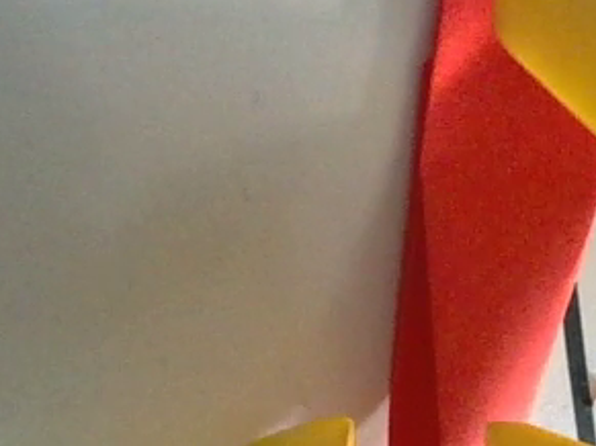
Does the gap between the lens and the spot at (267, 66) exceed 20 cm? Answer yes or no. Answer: No.
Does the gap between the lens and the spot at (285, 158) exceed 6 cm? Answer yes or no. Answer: Yes.
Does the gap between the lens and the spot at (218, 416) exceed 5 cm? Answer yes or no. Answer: Yes.
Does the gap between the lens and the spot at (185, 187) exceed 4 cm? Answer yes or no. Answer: Yes.
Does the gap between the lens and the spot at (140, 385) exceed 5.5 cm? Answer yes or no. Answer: Yes.
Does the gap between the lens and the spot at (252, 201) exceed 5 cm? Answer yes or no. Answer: Yes.
